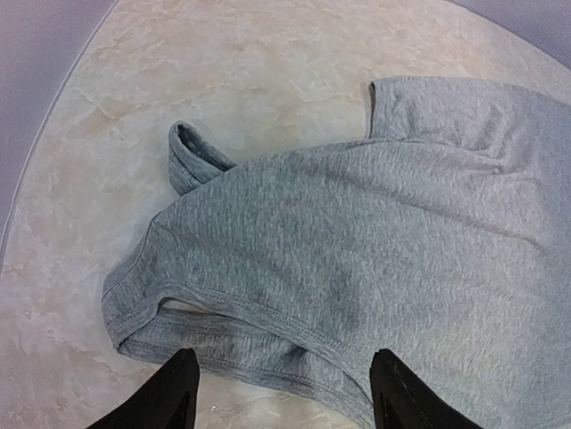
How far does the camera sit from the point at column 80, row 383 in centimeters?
16.7 centimetres
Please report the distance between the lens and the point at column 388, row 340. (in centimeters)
19.0 centimetres
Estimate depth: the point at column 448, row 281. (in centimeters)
21.2 centimetres
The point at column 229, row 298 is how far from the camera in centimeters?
19.8 centimetres
